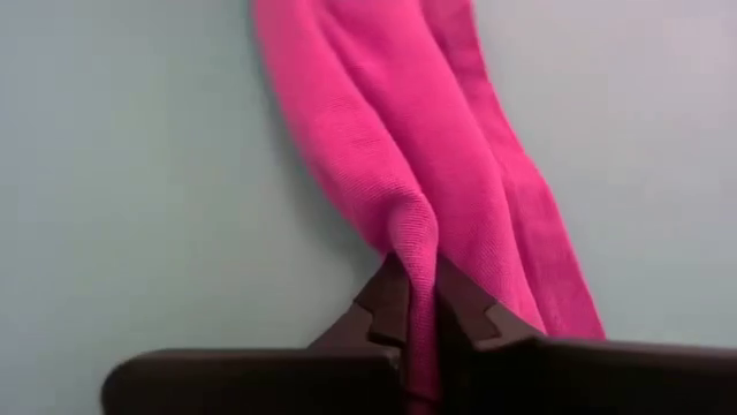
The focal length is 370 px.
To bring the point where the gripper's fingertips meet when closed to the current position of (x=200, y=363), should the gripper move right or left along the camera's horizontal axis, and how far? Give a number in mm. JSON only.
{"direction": "left", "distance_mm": 26}

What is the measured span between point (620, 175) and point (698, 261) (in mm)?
37

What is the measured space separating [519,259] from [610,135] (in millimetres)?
64

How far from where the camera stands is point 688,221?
128mm

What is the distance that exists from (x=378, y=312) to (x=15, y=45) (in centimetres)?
12.6

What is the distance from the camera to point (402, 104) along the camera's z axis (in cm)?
11.9

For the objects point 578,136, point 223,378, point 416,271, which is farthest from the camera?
point 578,136

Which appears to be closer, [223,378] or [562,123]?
[223,378]

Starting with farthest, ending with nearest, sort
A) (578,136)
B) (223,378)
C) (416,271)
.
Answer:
(578,136) > (416,271) > (223,378)

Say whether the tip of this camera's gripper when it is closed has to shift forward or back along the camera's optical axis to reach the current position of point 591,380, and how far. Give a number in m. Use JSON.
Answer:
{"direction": "back", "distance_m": 0.075}

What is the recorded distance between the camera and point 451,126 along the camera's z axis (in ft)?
0.39

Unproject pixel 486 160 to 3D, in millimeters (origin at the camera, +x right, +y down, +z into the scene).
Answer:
(36, -15, 115)

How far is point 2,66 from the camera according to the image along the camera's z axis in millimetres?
102

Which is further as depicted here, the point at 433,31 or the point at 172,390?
the point at 433,31

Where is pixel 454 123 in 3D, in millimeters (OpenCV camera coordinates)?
(27, -27, 119)

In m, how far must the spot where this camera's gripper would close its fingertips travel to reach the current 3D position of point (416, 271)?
0.02

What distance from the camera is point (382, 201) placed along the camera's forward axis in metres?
0.10

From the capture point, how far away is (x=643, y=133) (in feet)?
0.46

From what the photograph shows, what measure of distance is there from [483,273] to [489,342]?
4.8 centimetres

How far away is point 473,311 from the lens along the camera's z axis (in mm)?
70

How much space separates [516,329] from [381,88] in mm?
85

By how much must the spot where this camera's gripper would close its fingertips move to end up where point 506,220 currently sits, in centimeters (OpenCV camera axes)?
(3.0, -1.5, 0.1)

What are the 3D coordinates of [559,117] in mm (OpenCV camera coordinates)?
(69, -34, 135)

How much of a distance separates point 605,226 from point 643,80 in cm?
7.5

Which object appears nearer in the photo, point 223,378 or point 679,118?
point 223,378

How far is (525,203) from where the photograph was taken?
11.7 centimetres

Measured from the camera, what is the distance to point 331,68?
0.12 m
